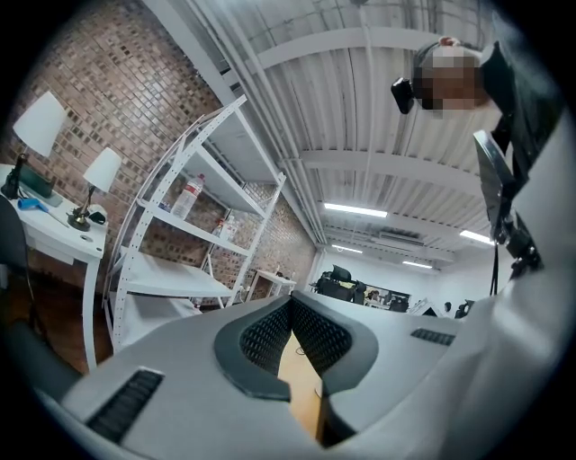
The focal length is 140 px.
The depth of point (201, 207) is 129 centimeters.
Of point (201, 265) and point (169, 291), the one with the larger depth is point (201, 265).
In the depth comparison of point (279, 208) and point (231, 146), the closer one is point (231, 146).
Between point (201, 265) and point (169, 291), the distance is 88 centimeters.
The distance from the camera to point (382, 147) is 156 centimeters.
